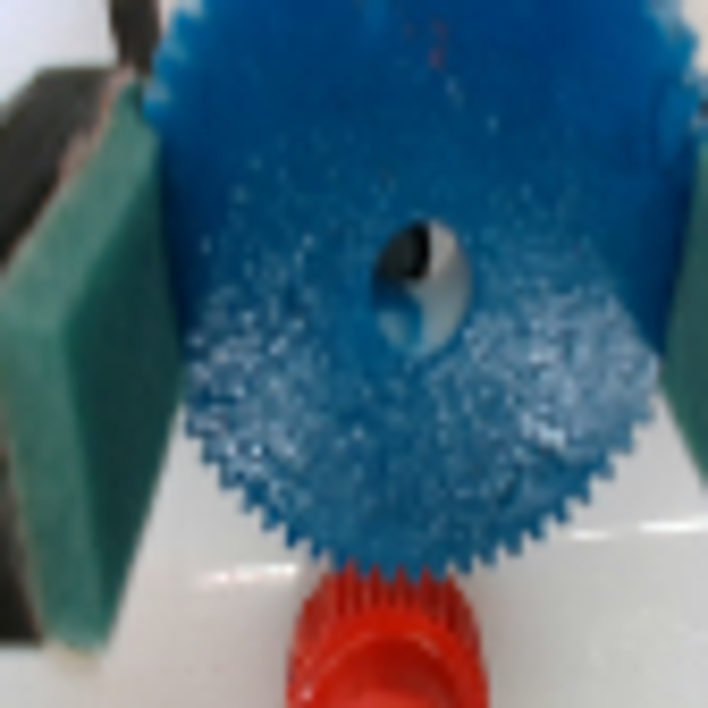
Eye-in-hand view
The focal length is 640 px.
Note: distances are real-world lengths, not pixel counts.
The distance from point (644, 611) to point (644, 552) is 5 centimetres.
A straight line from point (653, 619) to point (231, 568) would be 26 centimetres long.
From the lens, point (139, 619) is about 34 centimetres away.
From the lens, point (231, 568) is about 34 centimetres away.
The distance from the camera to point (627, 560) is 35 centimetres.
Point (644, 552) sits 35 centimetres from the camera.
